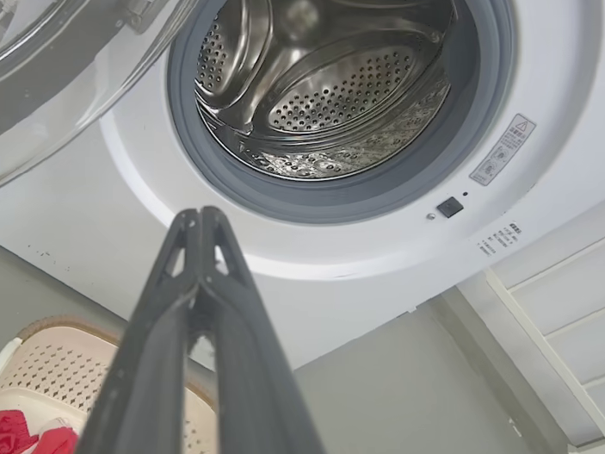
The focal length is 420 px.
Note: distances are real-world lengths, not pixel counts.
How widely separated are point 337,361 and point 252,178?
0.696 meters

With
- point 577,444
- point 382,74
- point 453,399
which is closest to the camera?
point 382,74

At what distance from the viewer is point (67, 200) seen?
0.484 metres

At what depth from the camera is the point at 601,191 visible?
52.2 centimetres

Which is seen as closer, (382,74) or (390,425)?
(382,74)

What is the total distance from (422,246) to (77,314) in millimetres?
491

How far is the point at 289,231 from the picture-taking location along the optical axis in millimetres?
556

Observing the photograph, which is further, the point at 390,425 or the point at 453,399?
the point at 453,399

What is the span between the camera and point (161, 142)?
0.466 metres

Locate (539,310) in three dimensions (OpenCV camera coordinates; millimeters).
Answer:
(926, 327, 1934)

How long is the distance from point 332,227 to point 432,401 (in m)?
0.996

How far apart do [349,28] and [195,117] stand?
1.475 feet

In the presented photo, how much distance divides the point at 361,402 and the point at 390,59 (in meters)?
0.764

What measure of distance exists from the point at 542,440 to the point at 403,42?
1.646 meters

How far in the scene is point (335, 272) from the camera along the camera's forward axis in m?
0.588

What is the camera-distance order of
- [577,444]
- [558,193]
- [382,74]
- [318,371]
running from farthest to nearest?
[577,444] > [318,371] > [382,74] > [558,193]

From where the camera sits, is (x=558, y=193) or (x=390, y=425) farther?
(x=390, y=425)

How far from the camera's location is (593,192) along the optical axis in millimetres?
523

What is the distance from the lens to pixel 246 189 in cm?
51.5

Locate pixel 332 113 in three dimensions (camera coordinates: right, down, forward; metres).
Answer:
(0.059, -0.230, 0.874)

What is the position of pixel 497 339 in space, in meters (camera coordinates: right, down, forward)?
(0.801, 0.468, 2.016)

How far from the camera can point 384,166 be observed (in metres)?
0.551

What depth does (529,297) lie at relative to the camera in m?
1.947
